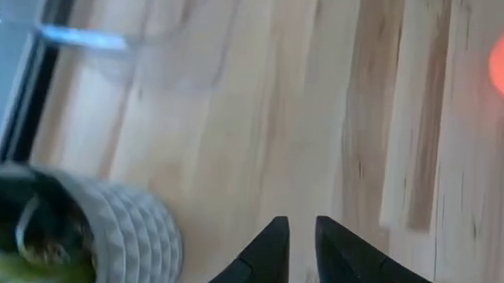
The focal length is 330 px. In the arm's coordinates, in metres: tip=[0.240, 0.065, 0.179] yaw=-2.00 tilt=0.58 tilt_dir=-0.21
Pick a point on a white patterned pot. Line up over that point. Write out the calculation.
White patterned pot: pixel (137, 252)
Where the gripper would land: (317, 241)
Offset right in the image: about -0.118 m
Offset up in the image: about -0.008 m
Image right, in the arm's axes = (cos(yaw), sin(yaw)) = (cos(-2.00), sin(-2.00)) = (-0.416, -0.909)
Image up, in the arm's axes = (-sin(yaw), cos(yaw)) = (0.909, -0.416)
Move = offset right * image right + offset up * image up = -0.118 * (-0.416, -0.909) + (-0.008) * (0.909, -0.416) = (0.042, 0.111) m
New position = tip + move = (0.240, 0.065) + (0.042, 0.111) = (0.282, 0.176) m
Distance to move = sqrt(0.042^2 + 0.111^2) = 0.119 m
Lined up before moving (within 0.02 m)? 0.119 >= 0.02, so no
